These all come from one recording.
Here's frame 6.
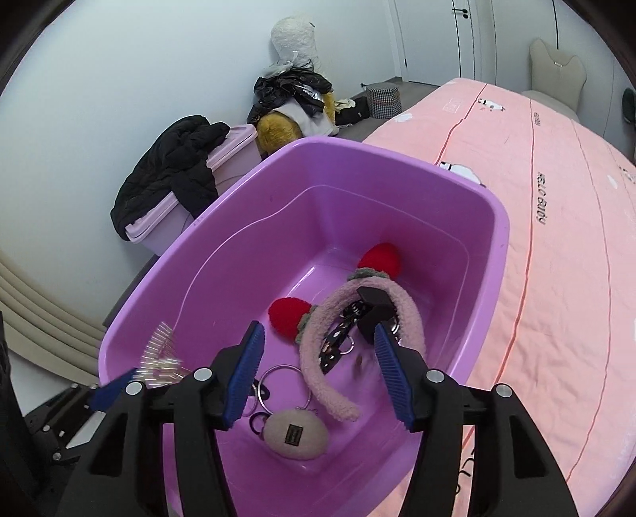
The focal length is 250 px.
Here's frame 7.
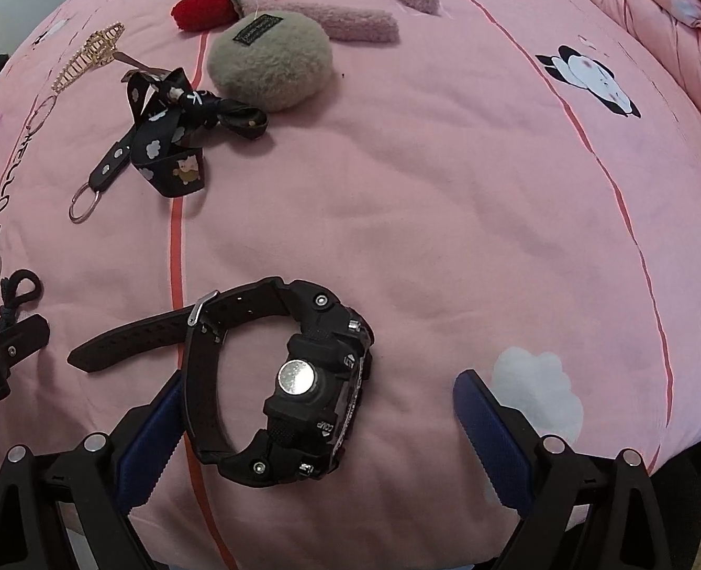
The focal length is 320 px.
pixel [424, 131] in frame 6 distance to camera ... 54.1 centimeters
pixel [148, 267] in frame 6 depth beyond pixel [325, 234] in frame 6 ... 86.3 centimeters
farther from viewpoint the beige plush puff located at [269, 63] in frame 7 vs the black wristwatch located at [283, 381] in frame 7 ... the beige plush puff
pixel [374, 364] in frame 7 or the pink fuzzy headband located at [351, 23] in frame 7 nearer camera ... pixel [374, 364] in frame 7
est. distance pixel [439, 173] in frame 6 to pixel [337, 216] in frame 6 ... 16.7 centimeters
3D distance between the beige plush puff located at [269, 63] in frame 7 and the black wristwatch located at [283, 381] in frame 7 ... 14.3 centimeters
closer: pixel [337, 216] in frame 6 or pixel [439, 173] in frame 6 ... pixel [439, 173] in frame 6
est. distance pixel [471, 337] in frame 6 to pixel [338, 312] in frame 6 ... 20.1 centimeters
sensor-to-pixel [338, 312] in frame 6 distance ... 31.0 centimeters
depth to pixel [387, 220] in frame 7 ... 13.6 centimeters
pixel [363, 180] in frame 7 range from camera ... 14.2 centimeters
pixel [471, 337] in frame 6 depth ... 12.0 centimeters
